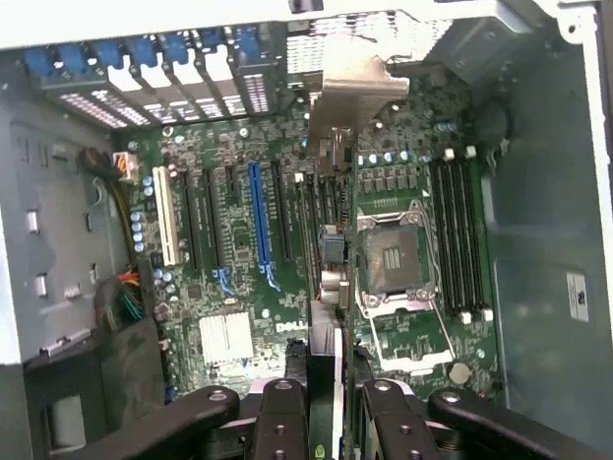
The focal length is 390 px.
| sensor-to-point at (23, 368) distance (cm) | 20 |
| distance camera to the point at (414, 222) (cm) | 35 |
| deeper object, the point at (244, 142) vs the point at (525, 57) | point at (244, 142) |
| the point at (98, 94) depth value (cm) | 26 |
| distant one of the point at (450, 105), the point at (97, 214) | point at (450, 105) |
| estimated 3D distance, the point at (97, 214) to the point at (244, 142) (cm) | 14 |
